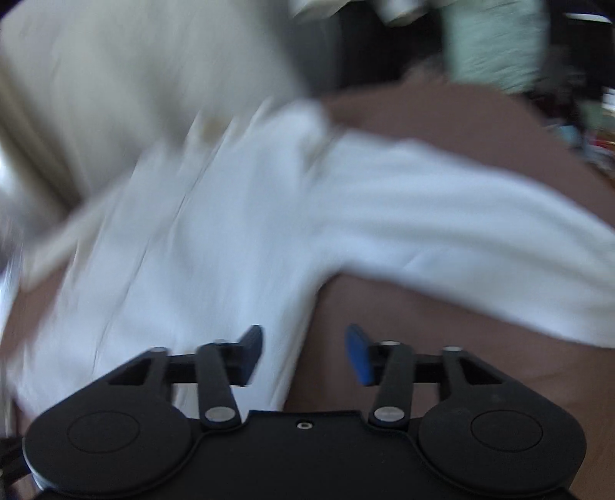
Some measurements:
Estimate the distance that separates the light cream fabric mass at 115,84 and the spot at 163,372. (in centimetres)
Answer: About 89.9 centimetres, straight-line.
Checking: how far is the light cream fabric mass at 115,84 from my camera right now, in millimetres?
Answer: Maybe 578 millimetres.
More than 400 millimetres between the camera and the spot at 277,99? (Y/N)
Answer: Y
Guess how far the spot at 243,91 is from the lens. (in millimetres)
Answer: Somewhere near 686 millimetres.
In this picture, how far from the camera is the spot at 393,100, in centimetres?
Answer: I'd say 42.6 centimetres.
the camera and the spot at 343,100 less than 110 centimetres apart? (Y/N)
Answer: Y
